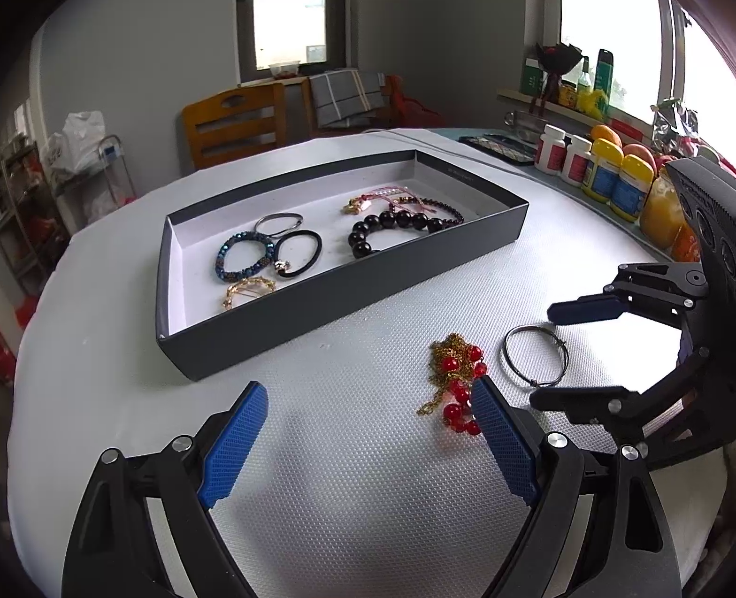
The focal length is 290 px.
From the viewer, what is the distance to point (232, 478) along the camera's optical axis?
7.1 cm

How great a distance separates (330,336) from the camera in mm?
171

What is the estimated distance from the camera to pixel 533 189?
1.167 ft

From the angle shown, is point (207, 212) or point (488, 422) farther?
point (207, 212)

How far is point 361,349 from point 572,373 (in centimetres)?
13.6

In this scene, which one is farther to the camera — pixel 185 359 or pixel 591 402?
pixel 185 359

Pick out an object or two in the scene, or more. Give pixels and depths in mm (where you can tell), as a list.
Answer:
- dark grey tray [324,296]: 160 mm
- wooden chair [234,125]: 896 mm
- thin silver bangle [535,355]

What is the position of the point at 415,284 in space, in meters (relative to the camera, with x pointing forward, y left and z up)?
(0.200, -0.033, 0.010)

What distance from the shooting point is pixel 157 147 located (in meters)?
0.810

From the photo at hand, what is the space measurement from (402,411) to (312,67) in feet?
4.406

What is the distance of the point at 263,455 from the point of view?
0.118 metres

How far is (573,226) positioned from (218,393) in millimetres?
394

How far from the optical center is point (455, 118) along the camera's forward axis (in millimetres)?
1025

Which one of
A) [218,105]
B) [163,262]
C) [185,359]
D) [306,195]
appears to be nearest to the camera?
[185,359]

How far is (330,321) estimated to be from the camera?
178 millimetres

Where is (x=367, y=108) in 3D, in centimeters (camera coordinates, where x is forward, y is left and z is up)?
(99.4, 0.3, 77.5)

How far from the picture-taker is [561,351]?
15.8 centimetres

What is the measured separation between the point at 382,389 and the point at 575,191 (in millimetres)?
483
